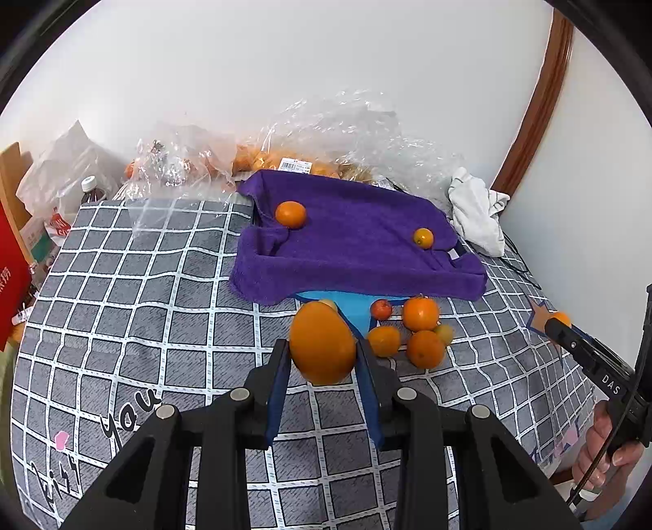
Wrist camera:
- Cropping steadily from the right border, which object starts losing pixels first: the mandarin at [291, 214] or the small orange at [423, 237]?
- the small orange
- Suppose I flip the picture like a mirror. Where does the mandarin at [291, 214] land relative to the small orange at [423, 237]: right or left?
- right
